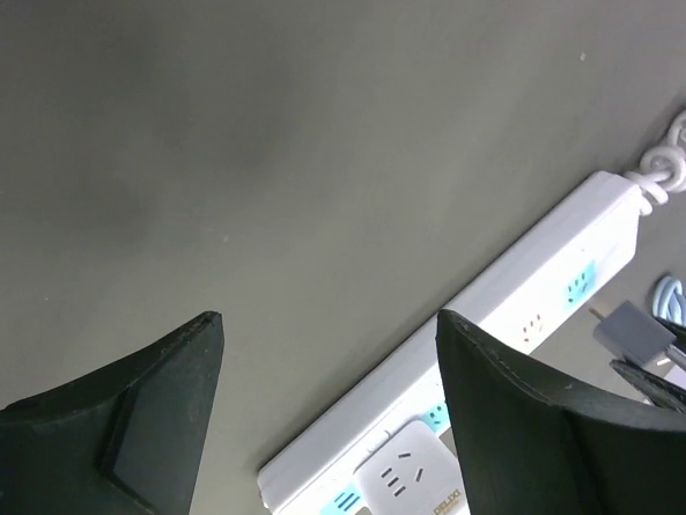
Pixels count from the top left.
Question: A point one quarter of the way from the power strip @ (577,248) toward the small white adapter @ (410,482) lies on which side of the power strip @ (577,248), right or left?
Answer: left

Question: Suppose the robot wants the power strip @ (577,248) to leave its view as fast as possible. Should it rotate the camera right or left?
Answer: left

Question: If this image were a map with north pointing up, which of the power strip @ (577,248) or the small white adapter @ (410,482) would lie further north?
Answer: the power strip

